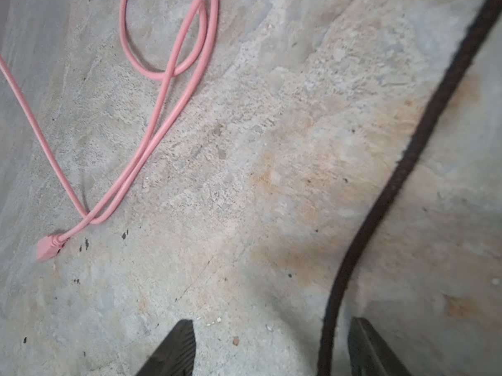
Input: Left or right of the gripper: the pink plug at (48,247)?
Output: left
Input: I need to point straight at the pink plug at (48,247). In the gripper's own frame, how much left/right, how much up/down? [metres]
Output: left 0.168; down 0.055
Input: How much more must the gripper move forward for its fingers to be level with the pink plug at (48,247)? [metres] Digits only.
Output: 0.110
